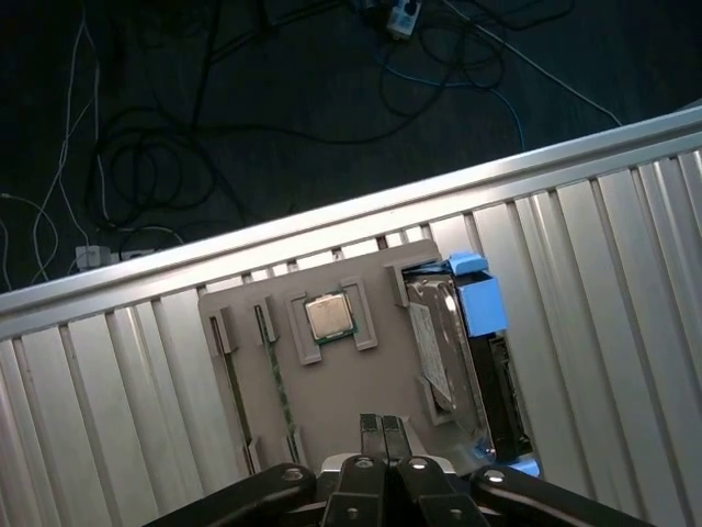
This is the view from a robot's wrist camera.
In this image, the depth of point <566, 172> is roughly 15.1 inches.
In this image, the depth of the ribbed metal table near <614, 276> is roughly 15.1 inches.
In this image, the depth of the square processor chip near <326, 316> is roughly 13.9 inches.
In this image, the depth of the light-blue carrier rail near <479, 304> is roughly 8.5 inches.
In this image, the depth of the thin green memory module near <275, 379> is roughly 13.4 inches.
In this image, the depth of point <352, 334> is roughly 14.3 inches.
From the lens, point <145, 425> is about 14.2 inches away.
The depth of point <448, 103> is 47.9 inches.
